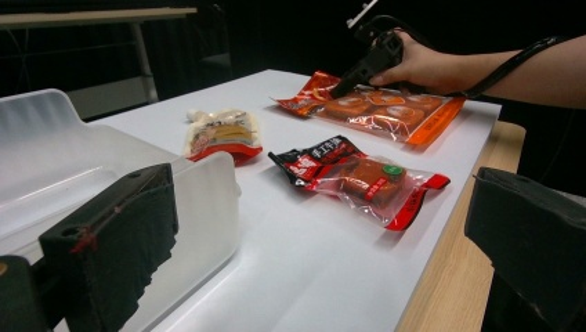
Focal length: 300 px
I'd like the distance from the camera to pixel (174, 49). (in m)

Roughly 2.293 metres from the viewpoint.

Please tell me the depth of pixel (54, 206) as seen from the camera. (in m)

Depth: 0.274 metres.

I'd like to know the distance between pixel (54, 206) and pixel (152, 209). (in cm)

Roughly 27.3 centimetres.

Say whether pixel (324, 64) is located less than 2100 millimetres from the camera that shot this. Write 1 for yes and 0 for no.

1

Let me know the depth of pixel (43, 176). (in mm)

It's about 289 millimetres away.

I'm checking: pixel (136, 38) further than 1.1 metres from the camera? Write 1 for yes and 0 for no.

1

